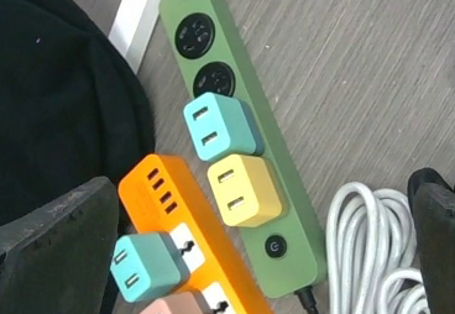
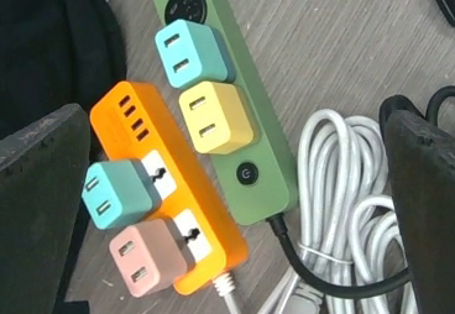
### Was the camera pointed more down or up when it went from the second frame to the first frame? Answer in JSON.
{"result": "up"}

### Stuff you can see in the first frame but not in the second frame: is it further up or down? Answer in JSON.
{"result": "up"}

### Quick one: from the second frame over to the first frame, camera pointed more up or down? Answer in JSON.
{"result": "up"}

